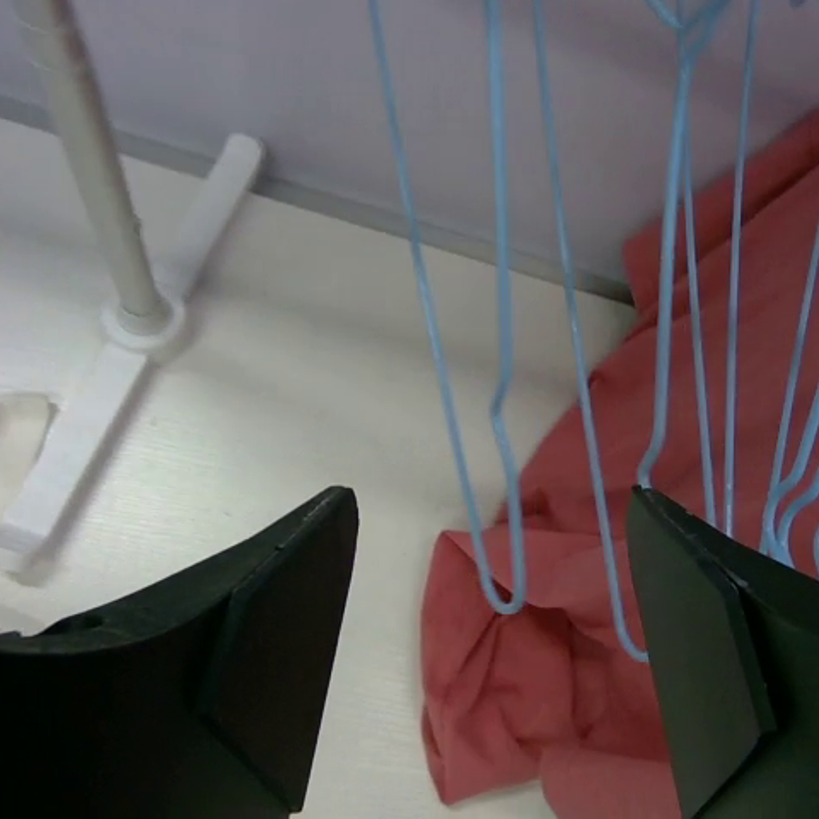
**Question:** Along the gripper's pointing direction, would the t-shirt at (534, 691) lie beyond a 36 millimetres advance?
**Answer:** yes

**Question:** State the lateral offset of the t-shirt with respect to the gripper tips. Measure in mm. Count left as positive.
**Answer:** -31

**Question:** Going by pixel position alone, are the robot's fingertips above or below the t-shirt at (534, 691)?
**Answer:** above

